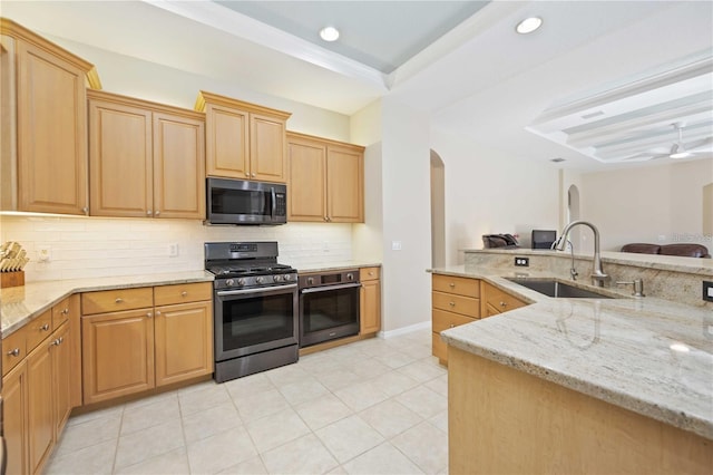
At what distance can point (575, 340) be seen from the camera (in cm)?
97

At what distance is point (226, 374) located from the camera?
8.28ft

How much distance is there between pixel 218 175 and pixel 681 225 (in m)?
9.86

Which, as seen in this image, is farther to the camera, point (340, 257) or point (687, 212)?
point (687, 212)

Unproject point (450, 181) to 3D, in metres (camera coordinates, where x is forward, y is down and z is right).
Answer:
(5.11, -0.94, 1.58)

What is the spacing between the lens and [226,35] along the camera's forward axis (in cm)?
239

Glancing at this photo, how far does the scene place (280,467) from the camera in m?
1.62

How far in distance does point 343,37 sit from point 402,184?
166cm

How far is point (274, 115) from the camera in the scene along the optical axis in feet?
9.93

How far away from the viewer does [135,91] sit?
2721 millimetres

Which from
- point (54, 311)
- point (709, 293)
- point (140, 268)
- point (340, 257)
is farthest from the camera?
point (340, 257)

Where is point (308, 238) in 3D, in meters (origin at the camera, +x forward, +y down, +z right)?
(3.67, 0.01, -0.58)

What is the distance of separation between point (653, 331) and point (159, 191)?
3.14m

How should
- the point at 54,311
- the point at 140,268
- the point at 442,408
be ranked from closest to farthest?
the point at 54,311, the point at 442,408, the point at 140,268

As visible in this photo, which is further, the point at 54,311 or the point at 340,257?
the point at 340,257

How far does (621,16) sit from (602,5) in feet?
0.88

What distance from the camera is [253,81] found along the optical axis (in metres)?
3.14

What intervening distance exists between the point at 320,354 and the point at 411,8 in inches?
124

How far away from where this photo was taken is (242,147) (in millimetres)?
2857

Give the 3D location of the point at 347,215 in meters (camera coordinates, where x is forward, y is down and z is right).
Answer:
(3.68, -0.26, -0.11)

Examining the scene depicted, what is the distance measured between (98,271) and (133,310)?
2.25ft

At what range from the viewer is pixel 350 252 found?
13.1 feet

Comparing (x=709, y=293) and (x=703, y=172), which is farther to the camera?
(x=703, y=172)
